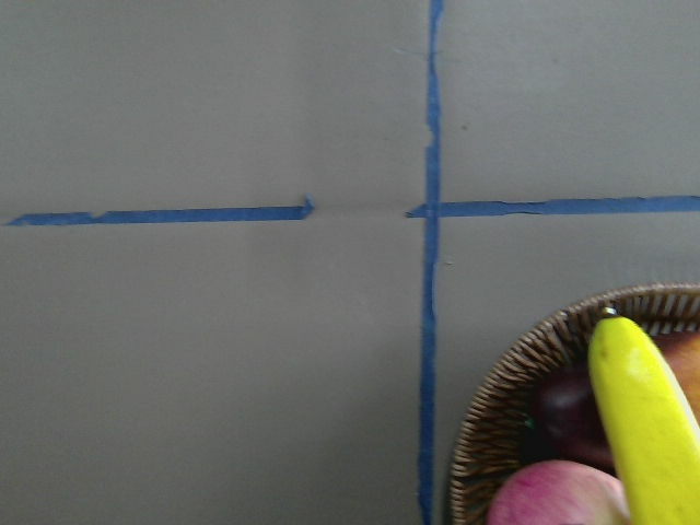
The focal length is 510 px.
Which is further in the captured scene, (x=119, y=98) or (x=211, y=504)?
(x=119, y=98)

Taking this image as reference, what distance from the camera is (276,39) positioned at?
390mm

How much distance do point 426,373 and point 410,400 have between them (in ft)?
0.070

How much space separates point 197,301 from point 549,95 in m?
0.292

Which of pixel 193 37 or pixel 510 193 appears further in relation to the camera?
pixel 193 37

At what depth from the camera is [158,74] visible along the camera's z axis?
40.8cm

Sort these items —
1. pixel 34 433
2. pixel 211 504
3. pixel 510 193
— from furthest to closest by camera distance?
1. pixel 34 433
2. pixel 211 504
3. pixel 510 193

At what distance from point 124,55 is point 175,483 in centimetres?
34.3

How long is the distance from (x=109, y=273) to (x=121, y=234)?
33mm

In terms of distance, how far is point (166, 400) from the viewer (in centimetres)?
38.0

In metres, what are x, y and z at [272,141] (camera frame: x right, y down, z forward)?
(-0.059, -0.090, 0.382)

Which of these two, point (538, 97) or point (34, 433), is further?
point (34, 433)

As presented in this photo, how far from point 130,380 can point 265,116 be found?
22.7cm

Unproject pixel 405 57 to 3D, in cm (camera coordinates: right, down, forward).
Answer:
(3.9, -14.8, 36.7)

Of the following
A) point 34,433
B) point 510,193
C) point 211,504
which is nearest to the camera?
point 510,193

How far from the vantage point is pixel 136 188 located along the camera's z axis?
402 millimetres

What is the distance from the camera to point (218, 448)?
14.50 inches

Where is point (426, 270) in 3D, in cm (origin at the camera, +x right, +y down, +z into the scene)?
(5.2, 0.7, 35.0)

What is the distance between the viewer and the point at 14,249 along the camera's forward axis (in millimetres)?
420

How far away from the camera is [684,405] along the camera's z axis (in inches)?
8.98

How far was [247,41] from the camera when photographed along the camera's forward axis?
395 mm

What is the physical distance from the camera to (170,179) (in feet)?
1.303

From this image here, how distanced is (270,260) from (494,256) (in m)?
0.160
